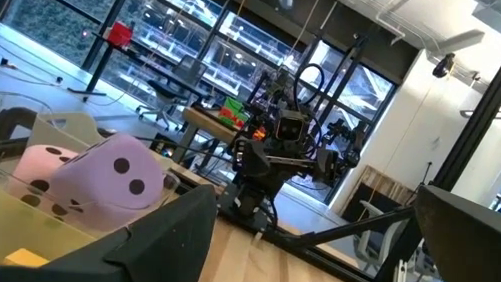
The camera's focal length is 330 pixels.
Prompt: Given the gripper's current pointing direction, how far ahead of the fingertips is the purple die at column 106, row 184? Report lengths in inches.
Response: 7.4 in

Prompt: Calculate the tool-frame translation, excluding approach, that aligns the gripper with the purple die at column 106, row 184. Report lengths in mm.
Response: 195 mm left and 91 mm down

